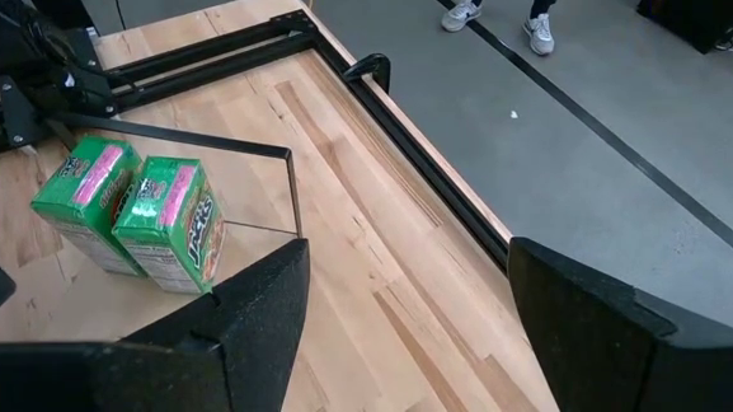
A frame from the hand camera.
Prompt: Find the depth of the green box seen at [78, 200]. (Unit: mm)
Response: 302 mm

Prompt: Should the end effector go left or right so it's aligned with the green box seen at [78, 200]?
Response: left

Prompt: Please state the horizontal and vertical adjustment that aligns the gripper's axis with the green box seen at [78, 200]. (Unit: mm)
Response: left 230 mm, then down 62 mm

